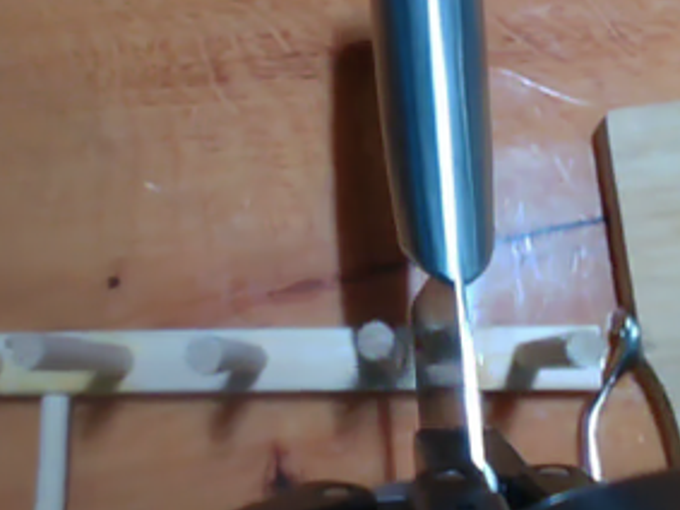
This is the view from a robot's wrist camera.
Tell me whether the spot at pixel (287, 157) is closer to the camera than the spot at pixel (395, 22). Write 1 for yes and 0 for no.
0
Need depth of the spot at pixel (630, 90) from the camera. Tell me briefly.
It's roughly 0.366m from the lens.
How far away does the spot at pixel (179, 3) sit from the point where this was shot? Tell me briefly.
It's 0.379m away.
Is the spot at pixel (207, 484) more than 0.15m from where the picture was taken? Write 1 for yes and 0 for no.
1
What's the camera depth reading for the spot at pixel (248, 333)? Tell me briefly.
Maybe 0.347m.
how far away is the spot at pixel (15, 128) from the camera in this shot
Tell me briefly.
0.374m from the camera.
